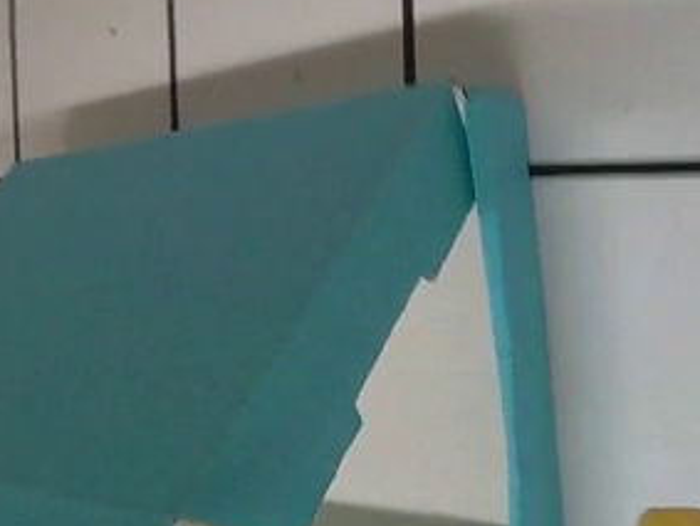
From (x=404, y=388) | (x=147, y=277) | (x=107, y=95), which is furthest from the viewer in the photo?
(x=107, y=95)

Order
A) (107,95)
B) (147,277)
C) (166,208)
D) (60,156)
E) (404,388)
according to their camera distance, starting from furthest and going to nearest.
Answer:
1. (107,95)
2. (60,156)
3. (404,388)
4. (166,208)
5. (147,277)

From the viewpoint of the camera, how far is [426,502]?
293 mm

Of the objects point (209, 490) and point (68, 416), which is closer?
point (209, 490)

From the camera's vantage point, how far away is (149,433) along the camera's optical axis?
188mm

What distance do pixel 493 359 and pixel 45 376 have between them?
0.398ft

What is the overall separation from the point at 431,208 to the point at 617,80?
0.059 metres

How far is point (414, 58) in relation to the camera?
0.281 metres

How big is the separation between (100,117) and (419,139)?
0.179 metres

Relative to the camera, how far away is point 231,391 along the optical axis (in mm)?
186

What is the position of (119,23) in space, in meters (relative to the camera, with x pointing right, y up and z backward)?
(-0.087, 0.090, -0.357)

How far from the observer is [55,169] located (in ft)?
1.054

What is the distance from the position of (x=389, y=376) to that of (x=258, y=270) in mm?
93

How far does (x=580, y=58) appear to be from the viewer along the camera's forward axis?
0.252 metres

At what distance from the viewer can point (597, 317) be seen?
0.257 m

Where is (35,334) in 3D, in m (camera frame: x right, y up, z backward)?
(-0.078, -0.018, -0.238)

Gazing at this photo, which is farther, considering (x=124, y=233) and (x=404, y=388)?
(x=404, y=388)

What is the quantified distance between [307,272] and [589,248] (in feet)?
0.279

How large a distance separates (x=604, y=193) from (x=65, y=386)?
139 mm

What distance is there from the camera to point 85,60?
37.1 cm

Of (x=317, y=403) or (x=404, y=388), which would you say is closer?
(x=317, y=403)

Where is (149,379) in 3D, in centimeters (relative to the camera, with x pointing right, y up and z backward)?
(-4.2, -2.4, -20.1)

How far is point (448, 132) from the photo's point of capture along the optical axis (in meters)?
0.238
